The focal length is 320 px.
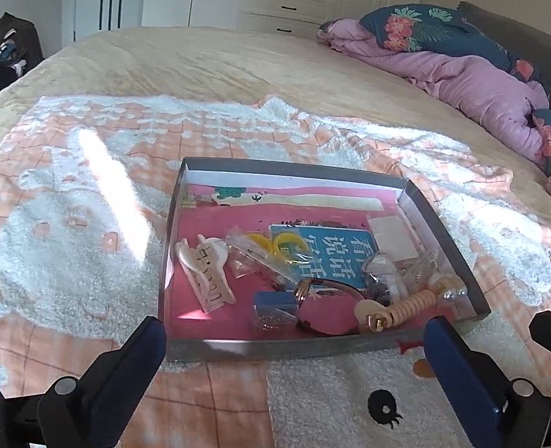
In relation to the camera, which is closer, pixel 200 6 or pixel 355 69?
pixel 355 69

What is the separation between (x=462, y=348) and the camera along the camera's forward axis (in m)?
0.08

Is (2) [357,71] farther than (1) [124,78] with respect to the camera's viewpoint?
Yes

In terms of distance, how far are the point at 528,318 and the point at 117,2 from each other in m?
3.54

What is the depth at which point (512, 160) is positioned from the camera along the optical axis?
75.8 centimetres

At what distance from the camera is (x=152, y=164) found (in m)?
0.40

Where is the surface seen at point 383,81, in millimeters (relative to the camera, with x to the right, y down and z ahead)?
(416, -563, 1103)

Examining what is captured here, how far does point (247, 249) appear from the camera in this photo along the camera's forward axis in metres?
0.26

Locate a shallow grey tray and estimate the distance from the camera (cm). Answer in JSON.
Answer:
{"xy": [294, 347], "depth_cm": 21.5}

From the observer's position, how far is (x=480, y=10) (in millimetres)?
1463

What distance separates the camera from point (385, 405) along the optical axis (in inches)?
8.31

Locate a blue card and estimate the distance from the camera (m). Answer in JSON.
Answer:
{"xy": [330, 251], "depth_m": 0.327}

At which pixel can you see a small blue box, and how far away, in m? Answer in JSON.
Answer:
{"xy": [276, 308], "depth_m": 0.219}

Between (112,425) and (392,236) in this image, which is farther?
(392,236)

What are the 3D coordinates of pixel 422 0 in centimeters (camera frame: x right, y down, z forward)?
(132.4, -210.3, 218.1)

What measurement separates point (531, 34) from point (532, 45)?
14.8 cm

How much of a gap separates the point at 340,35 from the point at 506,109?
876 millimetres

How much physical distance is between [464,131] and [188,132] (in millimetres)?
834

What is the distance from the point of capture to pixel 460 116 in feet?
3.28

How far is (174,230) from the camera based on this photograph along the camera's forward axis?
286 millimetres
